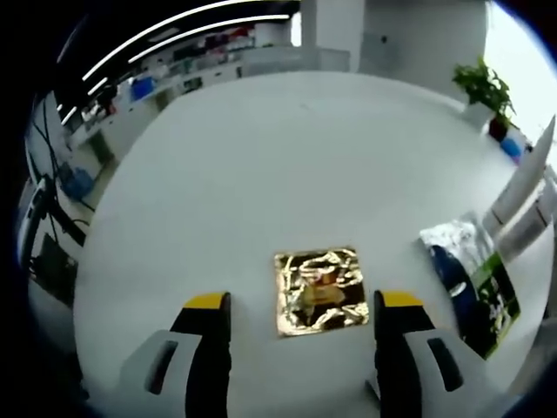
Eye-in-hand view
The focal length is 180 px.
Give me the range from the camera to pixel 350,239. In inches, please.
5.9 in

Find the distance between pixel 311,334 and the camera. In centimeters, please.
10.4 cm

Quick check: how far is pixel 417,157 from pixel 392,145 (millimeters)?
43 mm

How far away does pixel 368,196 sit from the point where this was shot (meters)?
0.179 m

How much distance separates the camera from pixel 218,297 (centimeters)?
9.5 cm

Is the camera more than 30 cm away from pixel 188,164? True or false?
false

